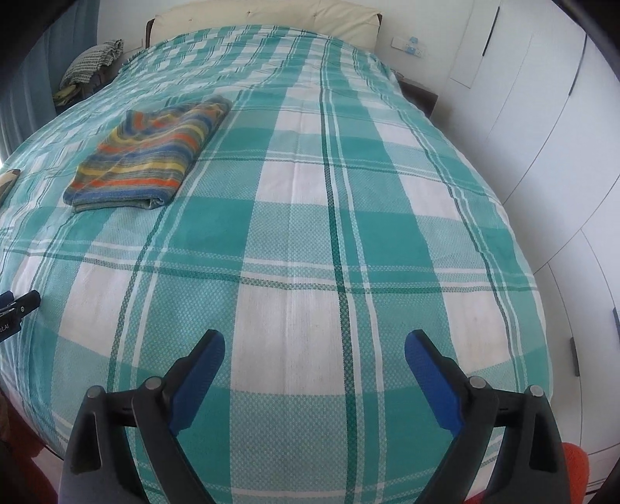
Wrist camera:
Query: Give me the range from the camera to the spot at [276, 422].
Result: 4.9 inches
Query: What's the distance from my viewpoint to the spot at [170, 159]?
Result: 8.9 inches
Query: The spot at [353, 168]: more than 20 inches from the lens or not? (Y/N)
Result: N
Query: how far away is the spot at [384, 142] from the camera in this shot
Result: 13.1 inches
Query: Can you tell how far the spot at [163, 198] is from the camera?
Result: 8.2 inches
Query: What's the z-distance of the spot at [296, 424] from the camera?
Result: 5.0 inches
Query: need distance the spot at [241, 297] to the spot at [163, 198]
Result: 5.8 inches
